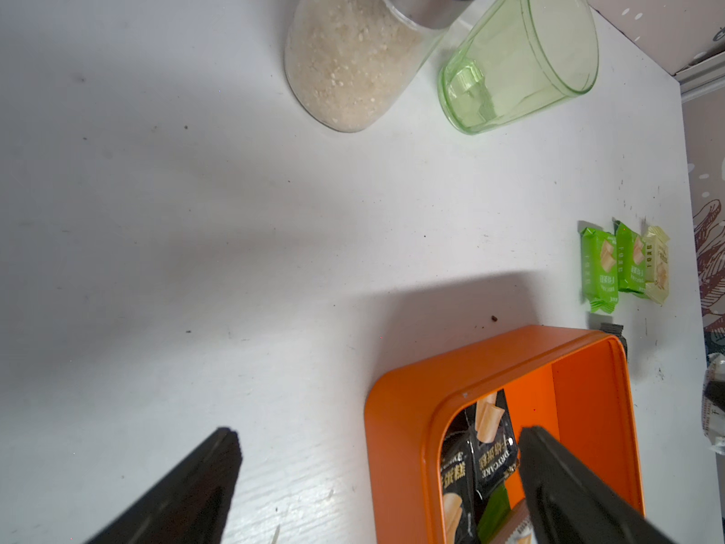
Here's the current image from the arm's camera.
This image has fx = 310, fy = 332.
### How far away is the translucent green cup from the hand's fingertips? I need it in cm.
The gap between the jaw tips and the translucent green cup is about 18.8 cm.

